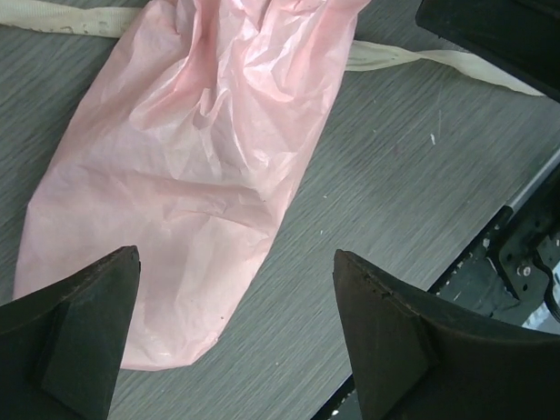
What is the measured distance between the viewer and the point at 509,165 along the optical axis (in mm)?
341

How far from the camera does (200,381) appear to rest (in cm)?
24.0

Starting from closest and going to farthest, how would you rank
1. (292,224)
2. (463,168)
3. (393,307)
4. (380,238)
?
(393,307), (292,224), (380,238), (463,168)

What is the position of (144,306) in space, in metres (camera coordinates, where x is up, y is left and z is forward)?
(-0.045, 0.063, 0.178)

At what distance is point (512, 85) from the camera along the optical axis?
319 mm

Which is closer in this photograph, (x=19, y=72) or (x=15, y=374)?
(x=15, y=374)

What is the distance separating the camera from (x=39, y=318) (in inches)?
2.96

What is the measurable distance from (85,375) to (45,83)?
0.143 metres

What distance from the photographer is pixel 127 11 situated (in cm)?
18.5

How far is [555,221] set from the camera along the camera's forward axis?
36.3cm

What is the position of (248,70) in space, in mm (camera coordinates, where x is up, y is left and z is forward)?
(58, 13, 162)

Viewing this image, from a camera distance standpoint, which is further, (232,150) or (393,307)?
(232,150)

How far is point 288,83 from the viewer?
7.15 inches

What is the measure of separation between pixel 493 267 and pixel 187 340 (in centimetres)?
27.7

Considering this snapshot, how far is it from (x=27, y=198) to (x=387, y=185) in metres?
0.223

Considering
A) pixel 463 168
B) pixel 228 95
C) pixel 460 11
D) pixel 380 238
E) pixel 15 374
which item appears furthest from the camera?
pixel 463 168

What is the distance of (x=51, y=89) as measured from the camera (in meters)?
0.176

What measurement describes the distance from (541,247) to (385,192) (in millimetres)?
166

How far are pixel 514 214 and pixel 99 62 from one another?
34.2 centimetres

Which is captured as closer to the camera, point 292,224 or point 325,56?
point 325,56

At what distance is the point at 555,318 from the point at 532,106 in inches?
7.96

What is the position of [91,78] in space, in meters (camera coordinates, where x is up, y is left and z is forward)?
(0.065, 0.093, 0.184)

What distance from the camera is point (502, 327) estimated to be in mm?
79
